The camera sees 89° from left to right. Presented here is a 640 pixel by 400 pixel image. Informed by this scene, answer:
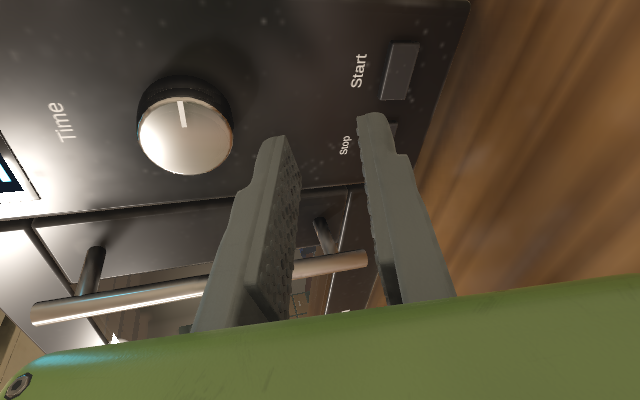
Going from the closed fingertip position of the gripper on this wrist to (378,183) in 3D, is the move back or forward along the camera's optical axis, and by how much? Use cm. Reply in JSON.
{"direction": "back", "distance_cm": 5.3}

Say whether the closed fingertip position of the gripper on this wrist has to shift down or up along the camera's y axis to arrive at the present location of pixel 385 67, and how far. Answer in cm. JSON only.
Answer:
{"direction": "up", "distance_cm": 3.9}

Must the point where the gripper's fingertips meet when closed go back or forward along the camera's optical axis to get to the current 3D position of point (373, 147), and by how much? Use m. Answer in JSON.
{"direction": "back", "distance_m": 0.040}

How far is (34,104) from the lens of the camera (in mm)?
137

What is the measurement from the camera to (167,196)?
186mm

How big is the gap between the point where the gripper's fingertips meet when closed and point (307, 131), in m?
0.042

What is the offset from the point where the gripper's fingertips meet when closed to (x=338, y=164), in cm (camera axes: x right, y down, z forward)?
(0.8, 0.7, 6.2)

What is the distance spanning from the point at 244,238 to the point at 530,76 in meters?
0.153

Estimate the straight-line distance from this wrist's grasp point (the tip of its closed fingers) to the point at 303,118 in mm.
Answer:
39

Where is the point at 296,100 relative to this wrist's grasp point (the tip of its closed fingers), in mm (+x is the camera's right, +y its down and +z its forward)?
(-15, -22, 26)

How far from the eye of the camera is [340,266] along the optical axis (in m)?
0.203

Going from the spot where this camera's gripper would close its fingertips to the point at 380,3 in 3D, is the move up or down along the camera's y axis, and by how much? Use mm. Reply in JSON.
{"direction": "up", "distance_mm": 60}

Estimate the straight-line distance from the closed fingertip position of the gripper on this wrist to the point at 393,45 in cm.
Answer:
5.9

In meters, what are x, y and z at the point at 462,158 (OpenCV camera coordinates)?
(0.089, -0.026, 0.204)

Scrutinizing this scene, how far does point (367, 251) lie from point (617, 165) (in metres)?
0.178

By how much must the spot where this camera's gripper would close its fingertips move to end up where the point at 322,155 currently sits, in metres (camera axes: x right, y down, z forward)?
(-0.002, 0.003, 0.054)

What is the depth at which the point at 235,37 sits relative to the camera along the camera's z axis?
14.2cm

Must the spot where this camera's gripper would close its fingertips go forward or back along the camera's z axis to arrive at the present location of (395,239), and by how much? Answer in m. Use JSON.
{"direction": "back", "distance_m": 0.071}

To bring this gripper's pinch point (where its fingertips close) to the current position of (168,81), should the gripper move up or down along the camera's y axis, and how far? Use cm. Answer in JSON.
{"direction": "up", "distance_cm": 2.1}

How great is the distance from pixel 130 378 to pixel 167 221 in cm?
16.1
